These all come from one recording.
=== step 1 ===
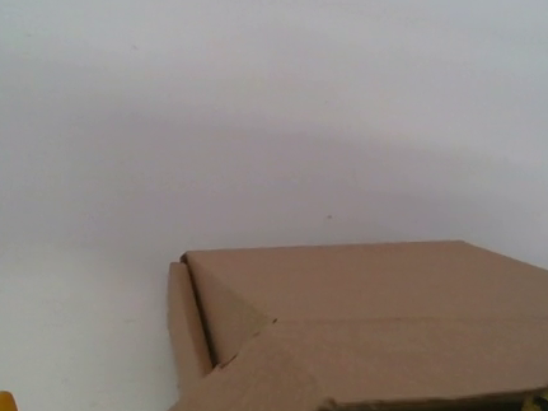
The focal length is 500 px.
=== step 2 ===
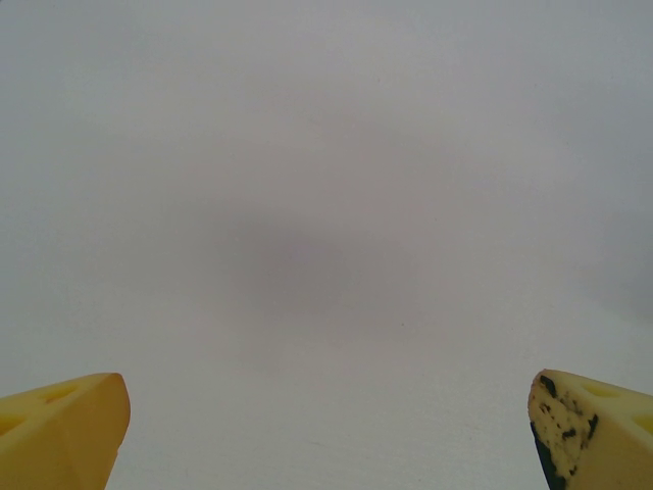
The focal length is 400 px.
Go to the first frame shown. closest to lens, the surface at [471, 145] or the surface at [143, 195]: the surface at [143, 195]
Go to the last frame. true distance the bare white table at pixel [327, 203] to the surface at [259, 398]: 12.5 cm
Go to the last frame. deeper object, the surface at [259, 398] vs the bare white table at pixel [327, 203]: the bare white table at pixel [327, 203]
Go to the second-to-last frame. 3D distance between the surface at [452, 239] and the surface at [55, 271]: 20.7 cm
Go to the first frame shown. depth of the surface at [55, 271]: 21.0 cm
